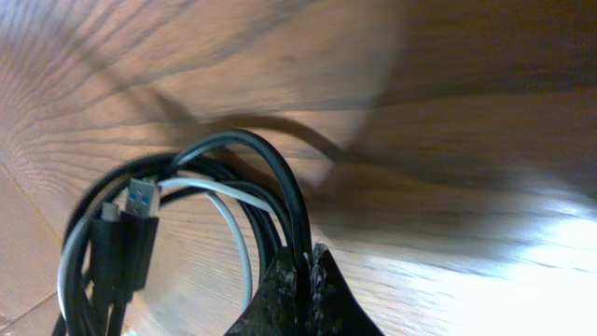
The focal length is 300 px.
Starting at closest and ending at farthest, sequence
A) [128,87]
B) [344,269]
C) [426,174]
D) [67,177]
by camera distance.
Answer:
[426,174] → [344,269] → [128,87] → [67,177]

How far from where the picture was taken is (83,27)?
134mm

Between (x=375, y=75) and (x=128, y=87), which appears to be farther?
(x=128, y=87)

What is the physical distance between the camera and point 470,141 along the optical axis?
0.06 meters

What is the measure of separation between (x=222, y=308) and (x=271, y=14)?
0.20 metres

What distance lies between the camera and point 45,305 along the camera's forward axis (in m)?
0.74

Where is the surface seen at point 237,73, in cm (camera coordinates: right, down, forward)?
(-1.7, -2.8, 9.1)

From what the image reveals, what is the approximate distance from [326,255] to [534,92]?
5.8 centimetres

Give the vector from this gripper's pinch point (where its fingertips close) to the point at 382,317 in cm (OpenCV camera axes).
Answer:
(3.1, 1.9, 1.3)

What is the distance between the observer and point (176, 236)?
0.20 m

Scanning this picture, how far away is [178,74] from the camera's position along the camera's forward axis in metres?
0.11

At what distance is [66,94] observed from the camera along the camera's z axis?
0.626 ft

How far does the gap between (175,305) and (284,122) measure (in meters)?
0.29

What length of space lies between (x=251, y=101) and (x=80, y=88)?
0.14 m

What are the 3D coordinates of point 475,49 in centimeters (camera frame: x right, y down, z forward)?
(3.2, -2.1, 5.3)

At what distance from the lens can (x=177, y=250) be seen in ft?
0.69

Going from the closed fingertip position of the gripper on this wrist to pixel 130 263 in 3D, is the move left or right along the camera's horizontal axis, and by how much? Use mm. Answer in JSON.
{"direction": "left", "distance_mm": 65}

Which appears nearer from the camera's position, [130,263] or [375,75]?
[375,75]

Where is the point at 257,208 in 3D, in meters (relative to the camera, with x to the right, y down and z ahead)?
(-0.014, 0.016, 0.114)

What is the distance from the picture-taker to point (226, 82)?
96 millimetres

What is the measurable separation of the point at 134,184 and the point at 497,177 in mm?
115

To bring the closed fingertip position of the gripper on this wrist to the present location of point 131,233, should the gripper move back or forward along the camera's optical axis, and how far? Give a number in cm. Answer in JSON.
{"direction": "forward", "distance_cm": 2.1}

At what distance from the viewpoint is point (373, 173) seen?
79 mm

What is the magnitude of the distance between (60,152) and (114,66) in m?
0.20

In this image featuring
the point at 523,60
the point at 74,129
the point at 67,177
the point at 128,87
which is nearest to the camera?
the point at 523,60

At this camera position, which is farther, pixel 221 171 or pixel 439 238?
pixel 221 171

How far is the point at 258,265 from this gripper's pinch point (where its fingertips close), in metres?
0.06
